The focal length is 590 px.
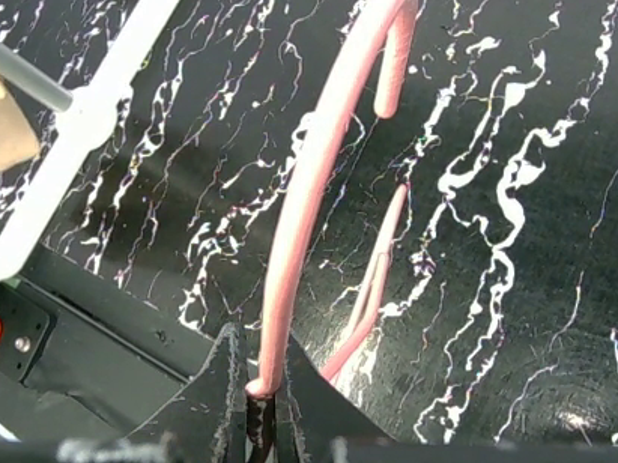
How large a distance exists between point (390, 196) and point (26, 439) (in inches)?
14.87

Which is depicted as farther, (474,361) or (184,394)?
(474,361)

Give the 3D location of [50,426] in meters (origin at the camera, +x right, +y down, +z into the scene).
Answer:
(-0.225, 0.170, 0.489)

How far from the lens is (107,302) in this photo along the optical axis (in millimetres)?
514

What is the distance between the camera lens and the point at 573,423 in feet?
1.14

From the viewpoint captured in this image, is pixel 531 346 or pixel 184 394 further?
pixel 531 346

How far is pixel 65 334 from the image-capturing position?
51.8 cm

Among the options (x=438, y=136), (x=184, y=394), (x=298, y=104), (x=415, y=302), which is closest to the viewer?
(x=184, y=394)

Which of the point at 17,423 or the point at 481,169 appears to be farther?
the point at 17,423

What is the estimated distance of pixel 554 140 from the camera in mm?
406

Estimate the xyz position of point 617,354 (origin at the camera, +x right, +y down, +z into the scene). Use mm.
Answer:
(180, 72, 352)

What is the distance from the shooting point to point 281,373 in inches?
4.31

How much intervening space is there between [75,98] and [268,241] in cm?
25.1

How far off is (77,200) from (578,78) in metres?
0.44

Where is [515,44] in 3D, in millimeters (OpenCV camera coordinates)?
(147, -134, 440)

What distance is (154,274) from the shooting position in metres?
0.50

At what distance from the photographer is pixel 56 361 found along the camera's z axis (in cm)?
51.1

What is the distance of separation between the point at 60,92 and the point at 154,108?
8.6 centimetres

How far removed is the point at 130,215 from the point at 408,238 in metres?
0.26

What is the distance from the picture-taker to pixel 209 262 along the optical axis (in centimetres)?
48.2

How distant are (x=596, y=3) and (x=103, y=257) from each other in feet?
1.44

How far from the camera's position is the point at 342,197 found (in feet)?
1.49

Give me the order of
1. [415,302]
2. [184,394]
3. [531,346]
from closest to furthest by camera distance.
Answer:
[184,394] → [531,346] → [415,302]
